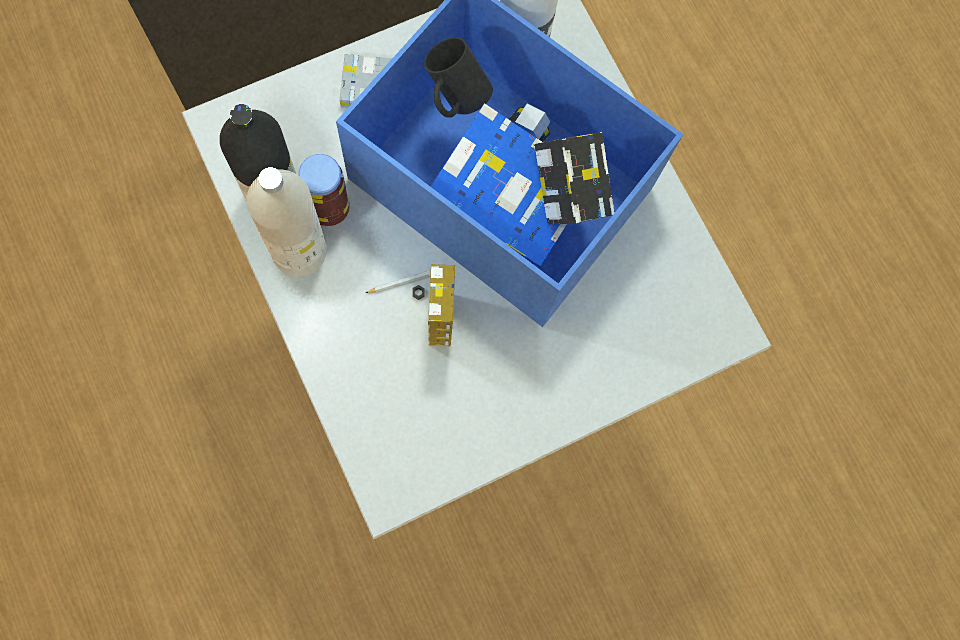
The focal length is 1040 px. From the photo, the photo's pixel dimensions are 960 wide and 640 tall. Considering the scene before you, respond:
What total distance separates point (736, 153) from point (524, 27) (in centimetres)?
134.2

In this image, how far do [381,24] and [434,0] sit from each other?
136mm

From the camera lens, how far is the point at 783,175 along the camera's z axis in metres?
2.722

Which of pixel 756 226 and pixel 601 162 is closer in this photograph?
pixel 601 162

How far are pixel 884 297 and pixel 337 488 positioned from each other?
146.1 cm

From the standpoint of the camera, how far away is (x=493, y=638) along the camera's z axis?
241.1 cm

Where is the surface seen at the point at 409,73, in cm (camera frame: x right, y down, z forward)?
(-10.8, -37.7, 158.8)

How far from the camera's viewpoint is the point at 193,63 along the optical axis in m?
2.197

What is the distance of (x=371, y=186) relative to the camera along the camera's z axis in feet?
5.363

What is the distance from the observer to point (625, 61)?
9.117 feet

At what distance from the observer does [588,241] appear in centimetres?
168.2

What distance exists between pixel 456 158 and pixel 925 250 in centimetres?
166.8

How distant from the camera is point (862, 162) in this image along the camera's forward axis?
274.2 cm

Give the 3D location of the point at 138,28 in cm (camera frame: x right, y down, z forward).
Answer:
(-90.0, -76.8, 273.4)

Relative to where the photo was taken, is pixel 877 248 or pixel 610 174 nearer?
pixel 610 174

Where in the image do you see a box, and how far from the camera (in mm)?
(574, 179), 1461 mm

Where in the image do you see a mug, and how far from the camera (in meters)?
[458,78], 1.504 meters

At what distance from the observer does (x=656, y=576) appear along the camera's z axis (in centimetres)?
246.2

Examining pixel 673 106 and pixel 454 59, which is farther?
pixel 673 106
